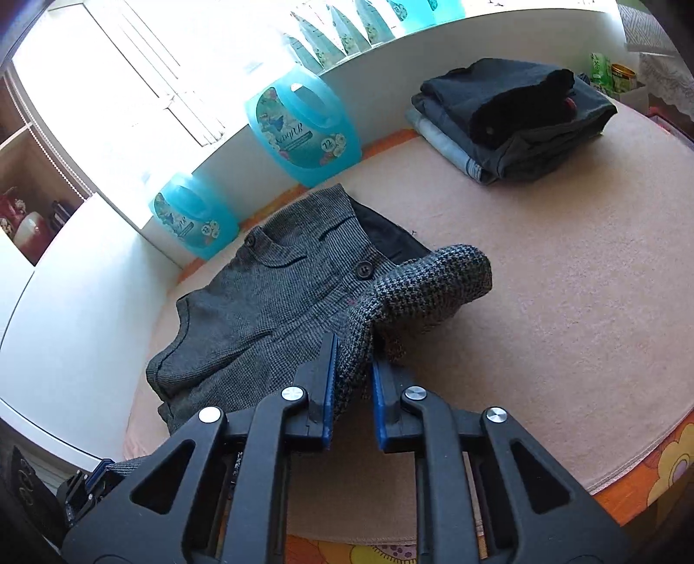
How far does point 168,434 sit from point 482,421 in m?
0.431

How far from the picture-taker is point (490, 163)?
8.70 inches

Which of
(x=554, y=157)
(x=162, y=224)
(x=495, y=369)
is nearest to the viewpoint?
(x=495, y=369)

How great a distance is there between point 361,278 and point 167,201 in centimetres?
50.2

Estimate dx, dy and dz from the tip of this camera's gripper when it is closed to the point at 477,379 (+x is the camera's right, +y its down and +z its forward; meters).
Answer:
(0.087, 0.036, 0.028)

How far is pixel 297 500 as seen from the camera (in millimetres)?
154

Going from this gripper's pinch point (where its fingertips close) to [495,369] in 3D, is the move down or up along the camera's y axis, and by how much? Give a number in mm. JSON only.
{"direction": "down", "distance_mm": 29}

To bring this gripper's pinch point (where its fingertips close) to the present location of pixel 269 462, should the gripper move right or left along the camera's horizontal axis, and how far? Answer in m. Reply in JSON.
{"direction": "left", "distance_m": 0.019}

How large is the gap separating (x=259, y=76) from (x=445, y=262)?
0.435 meters

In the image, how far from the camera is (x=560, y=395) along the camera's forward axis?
117 mm

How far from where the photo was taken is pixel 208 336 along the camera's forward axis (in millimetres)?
320

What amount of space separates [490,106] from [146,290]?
81.7 centimetres

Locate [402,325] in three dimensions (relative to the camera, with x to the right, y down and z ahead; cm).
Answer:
(2.1, 2.0, 10.1)

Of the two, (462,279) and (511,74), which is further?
(511,74)

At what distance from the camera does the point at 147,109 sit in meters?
0.703

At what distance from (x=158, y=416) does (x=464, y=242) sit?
20.44 inches

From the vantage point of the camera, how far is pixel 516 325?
0.537 feet

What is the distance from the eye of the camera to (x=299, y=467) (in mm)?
175

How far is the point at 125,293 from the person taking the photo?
51.6 centimetres

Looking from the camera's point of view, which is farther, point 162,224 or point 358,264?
point 162,224

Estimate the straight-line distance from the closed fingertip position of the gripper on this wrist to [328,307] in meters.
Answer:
0.118

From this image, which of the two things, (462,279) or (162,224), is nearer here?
(462,279)

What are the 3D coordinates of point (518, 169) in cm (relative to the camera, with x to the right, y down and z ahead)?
(17.5, -10.6, 21.8)

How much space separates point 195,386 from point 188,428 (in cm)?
28.6

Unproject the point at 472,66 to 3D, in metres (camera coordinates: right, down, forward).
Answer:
(0.213, -0.355, 0.316)

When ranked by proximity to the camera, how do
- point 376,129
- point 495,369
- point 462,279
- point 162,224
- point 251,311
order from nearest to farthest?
point 462,279
point 495,369
point 251,311
point 376,129
point 162,224

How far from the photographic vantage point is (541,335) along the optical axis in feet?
0.485
